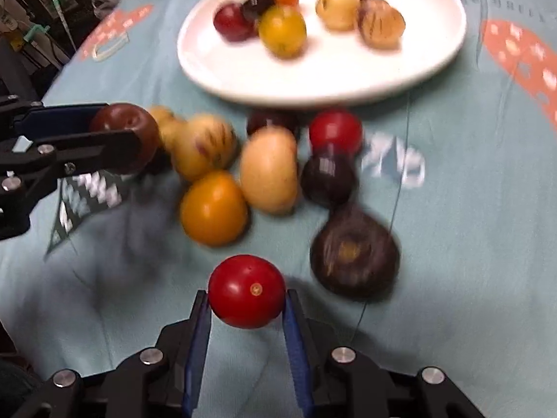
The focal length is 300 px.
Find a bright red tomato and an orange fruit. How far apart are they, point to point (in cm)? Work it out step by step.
Bright red tomato: at (246, 291), depth: about 10.7 cm
Orange fruit: at (214, 207), depth: about 15.7 cm
Difference across the image: about 3.7 cm
Depth difference = 15.7 - 10.7 = 5.0 cm
Distance = sqrt(difference across the image^2 + depth difference^2) = sqrt(3.7^2 + 5.0^2) = 6.2 cm
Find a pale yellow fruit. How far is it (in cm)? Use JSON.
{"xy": [270, 171], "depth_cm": 14.7}
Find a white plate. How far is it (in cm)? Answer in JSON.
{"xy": [423, 71], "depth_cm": 13.7}
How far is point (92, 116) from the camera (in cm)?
14.5
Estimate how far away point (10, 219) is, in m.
0.07
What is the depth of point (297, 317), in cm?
9.8
